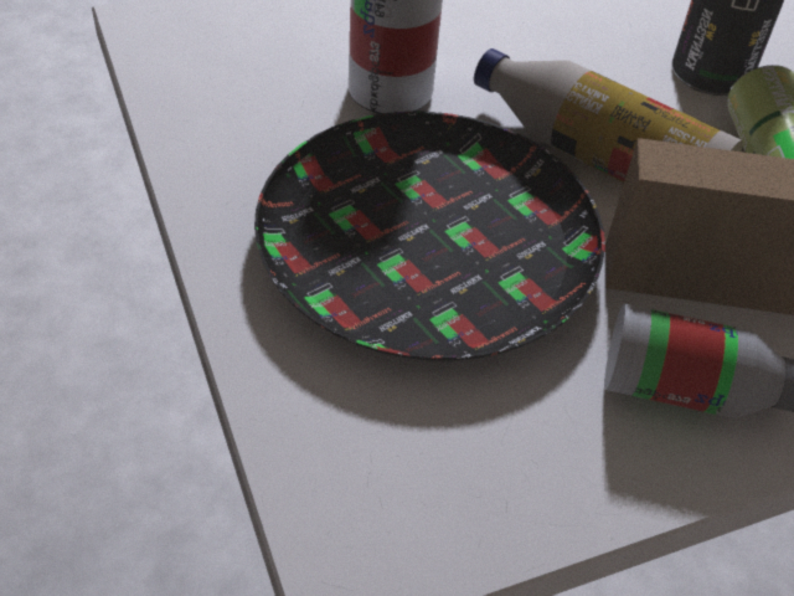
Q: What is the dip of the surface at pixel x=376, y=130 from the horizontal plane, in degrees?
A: 41°
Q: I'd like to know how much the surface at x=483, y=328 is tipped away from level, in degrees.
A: 0°
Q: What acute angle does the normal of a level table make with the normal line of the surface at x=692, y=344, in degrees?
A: 17°
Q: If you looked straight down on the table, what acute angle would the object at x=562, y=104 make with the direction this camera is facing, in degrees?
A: 56°
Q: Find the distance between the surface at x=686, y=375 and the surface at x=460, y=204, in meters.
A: 0.207 meters
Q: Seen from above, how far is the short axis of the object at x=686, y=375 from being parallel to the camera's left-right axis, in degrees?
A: 80°
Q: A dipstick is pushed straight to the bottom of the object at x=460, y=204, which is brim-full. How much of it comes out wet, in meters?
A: 0.017 meters
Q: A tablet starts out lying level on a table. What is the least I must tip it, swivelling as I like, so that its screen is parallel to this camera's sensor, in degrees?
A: 42°
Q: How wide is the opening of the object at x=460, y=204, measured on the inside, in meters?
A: 0.224 meters
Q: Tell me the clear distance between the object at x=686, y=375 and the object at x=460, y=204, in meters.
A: 0.022 meters
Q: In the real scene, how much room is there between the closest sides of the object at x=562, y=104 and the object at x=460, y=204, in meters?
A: 0.011 meters
